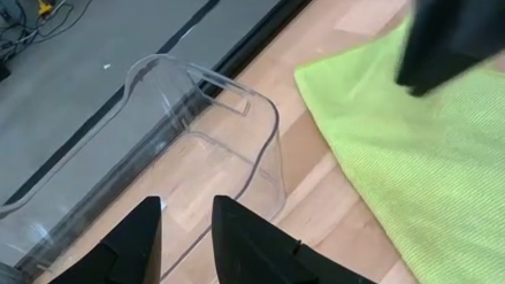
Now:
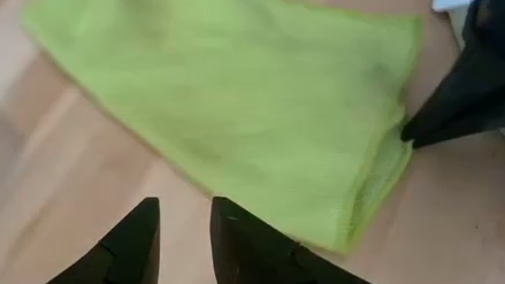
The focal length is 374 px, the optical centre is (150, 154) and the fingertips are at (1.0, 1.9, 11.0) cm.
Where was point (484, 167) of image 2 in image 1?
out of view
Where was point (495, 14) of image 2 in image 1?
out of view
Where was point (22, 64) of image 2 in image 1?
[292, 118]
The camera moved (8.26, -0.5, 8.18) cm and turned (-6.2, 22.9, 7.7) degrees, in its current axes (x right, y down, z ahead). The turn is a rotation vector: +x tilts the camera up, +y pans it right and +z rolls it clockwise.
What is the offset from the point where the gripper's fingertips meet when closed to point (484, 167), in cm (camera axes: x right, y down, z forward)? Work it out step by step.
Same point in image 1: out of view, so can't triangulate
Depth ≈ 21.2 cm
Right of the camera ≈ 19.2 cm
Down from the camera ≈ 0.8 cm
From the fingertips = (right, down, depth) − fingertips = (19.2, 0.8, 21.2) − (1.0, 1.9, 11.0) = (18.2, -1.1, 10.2) cm
If I closed now, would that point be between the fingertips? no
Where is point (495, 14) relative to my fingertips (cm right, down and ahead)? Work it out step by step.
Same point in image 1: out of view, so can't triangulate
Depth ≈ 16.3 cm
Right of the camera ≈ 15.2 cm
Down from the camera ≈ -6.2 cm
From the fingertips = (right, down, depth) − fingertips = (15.2, -6.2, 16.3) − (1.0, 1.9, 11.0) = (14.2, -8.1, 5.3) cm
If I closed now, would that point be between the fingertips? no
